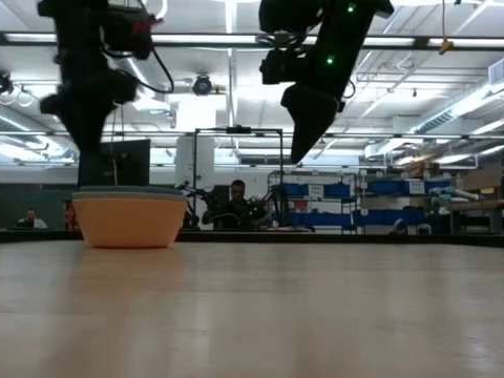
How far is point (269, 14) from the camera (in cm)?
41.9
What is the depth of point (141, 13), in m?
0.534
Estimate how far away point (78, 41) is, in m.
0.476
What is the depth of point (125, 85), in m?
0.454
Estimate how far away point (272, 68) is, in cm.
41.9
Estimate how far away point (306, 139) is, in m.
0.446
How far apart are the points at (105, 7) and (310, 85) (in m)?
0.329
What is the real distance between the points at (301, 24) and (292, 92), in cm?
10.5
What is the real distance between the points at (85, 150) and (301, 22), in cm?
35.6
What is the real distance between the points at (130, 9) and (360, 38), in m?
0.348
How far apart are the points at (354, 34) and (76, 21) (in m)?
0.371
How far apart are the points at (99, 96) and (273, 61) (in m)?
0.243
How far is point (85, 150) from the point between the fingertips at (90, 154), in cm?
1.3
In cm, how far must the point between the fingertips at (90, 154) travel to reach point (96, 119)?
5.6
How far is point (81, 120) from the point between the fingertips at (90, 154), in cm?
5.9
